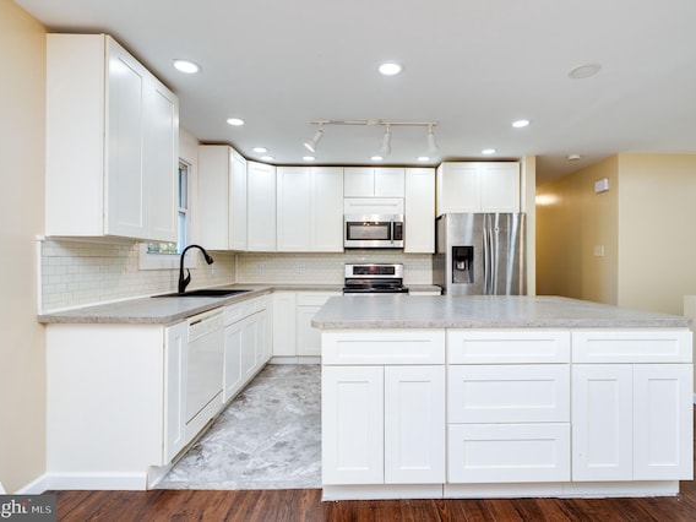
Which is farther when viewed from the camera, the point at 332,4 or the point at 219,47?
the point at 219,47

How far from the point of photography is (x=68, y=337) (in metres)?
1.95

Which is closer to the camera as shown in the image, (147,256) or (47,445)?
(47,445)

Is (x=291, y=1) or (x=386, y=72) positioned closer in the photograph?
(x=291, y=1)

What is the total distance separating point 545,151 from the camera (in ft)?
12.2

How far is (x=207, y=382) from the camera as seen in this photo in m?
2.51

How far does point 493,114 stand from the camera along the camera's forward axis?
2.81m

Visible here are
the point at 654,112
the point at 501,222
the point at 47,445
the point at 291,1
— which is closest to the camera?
the point at 291,1

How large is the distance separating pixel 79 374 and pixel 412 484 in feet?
5.98

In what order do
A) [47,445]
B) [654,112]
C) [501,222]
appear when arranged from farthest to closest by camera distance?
[501,222], [654,112], [47,445]

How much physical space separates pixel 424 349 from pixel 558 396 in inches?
27.8

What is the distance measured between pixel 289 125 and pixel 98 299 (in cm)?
194

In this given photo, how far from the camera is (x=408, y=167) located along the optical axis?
172 inches

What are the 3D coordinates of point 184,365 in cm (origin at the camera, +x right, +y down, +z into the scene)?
(-95, 61, 215)

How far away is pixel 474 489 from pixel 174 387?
5.52ft

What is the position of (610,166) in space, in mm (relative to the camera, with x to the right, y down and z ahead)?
(2927, -1056, 3873)

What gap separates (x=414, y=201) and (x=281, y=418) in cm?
280

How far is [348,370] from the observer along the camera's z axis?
1.76 m

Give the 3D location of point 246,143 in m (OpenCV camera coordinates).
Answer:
(-1.02, -1.19, 3.71)

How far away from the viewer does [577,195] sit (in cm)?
454

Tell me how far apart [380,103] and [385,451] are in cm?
229

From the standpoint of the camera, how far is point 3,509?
1597 mm

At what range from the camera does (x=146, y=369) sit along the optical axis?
194cm
